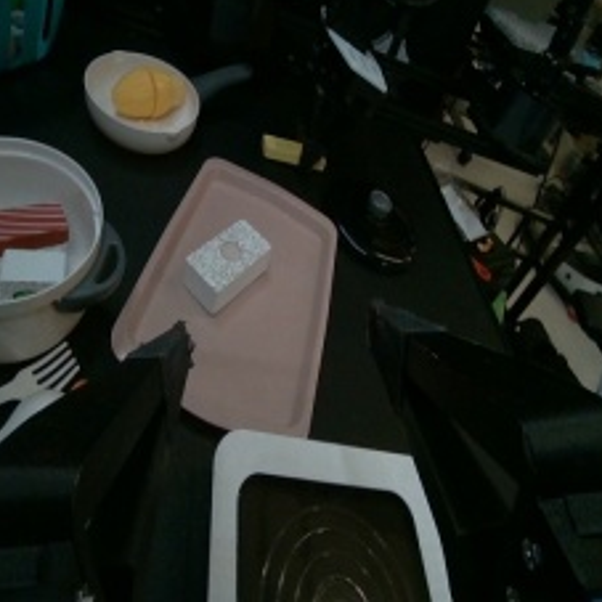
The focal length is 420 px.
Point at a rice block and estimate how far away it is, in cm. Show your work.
Position in the image: (224, 263)
Edges: (191, 294), (259, 235)
Apparent span = √((259 - 191)² + (294 - 235)²) = 90 px
True span ≈ 7.1 cm
Distance from the camera = focal length · true span / apparent span = 420 · 7.1 / 90 = 33.1 cm
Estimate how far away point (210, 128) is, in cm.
47.0
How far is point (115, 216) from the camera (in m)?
0.352
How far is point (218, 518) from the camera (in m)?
0.212
